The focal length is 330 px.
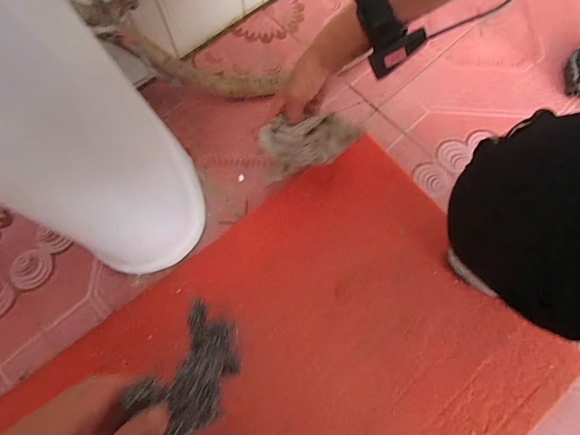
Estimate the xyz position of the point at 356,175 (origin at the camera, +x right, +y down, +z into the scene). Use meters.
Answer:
(0.110, -0.069, 0.547)

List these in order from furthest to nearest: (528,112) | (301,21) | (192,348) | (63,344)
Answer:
(301,21), (528,112), (63,344), (192,348)

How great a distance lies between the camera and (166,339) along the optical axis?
0.444m

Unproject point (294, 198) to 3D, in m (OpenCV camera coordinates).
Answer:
(0.007, -0.030, 0.525)

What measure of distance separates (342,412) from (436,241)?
28.1cm

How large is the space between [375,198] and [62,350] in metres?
0.500

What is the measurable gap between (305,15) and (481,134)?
0.399 m

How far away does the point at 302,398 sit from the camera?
44.6cm

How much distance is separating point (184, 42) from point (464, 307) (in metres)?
0.675

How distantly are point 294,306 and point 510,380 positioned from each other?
1.033 feet

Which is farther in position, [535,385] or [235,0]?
[235,0]

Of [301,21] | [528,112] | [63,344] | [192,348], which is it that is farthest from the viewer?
[301,21]

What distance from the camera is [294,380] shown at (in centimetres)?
45.2

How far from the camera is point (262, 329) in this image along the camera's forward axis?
466mm

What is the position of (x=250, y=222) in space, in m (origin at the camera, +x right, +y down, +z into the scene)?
(-0.061, 0.008, 0.511)

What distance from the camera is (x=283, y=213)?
515 mm

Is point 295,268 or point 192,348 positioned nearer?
point 192,348

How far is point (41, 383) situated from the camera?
1.394 feet

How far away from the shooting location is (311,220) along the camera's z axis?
1.691ft

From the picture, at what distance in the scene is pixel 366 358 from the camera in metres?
0.462

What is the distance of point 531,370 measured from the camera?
1.516 feet

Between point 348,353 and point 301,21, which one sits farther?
point 301,21

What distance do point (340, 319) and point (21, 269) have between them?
1.516 ft
